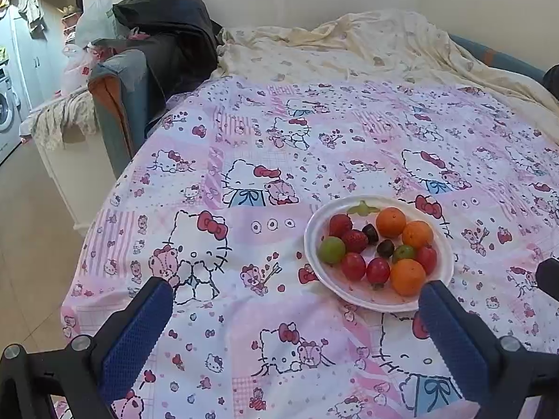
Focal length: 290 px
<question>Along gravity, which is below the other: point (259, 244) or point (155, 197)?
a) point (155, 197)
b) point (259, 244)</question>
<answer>b)</answer>
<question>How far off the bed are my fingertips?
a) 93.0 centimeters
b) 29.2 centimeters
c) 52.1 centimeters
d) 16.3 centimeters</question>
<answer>d)</answer>
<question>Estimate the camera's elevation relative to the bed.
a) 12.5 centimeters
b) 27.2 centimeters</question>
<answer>b)</answer>
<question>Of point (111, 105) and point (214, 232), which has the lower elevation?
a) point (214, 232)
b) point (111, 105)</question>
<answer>a)</answer>
